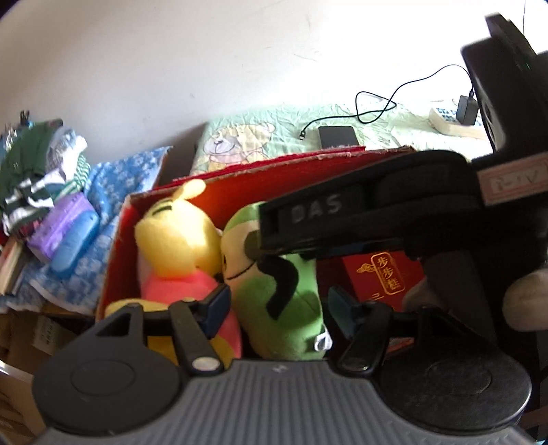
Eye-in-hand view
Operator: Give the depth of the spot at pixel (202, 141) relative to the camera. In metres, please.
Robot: 0.519m.
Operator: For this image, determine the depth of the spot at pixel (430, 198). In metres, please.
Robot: 0.063m.
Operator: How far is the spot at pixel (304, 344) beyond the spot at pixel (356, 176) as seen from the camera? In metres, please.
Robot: 0.063m.
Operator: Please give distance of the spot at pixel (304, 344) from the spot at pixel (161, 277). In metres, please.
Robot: 0.096m.
